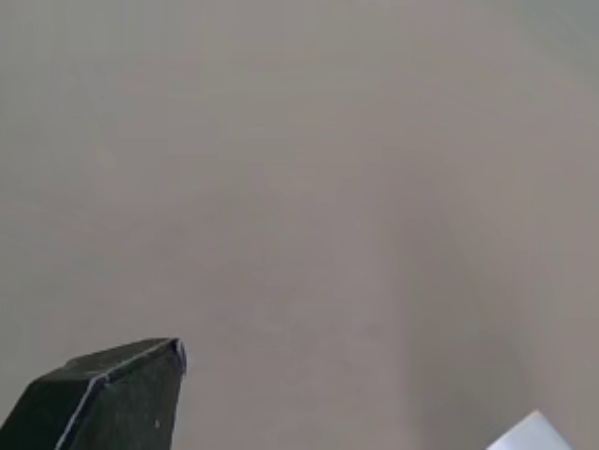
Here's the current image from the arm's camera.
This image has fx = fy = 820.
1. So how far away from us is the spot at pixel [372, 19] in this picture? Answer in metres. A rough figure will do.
Estimated at 0.33 metres.
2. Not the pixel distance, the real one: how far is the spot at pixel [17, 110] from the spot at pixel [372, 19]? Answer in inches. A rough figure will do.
roughly 6 inches
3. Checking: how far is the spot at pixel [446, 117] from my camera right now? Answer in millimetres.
It's 311 millimetres away.
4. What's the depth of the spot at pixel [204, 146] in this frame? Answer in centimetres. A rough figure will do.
Depth: 27 centimetres.
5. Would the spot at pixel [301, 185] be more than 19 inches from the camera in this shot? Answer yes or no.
no
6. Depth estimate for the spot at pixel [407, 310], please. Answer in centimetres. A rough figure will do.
It's roughly 25 centimetres from the lens.
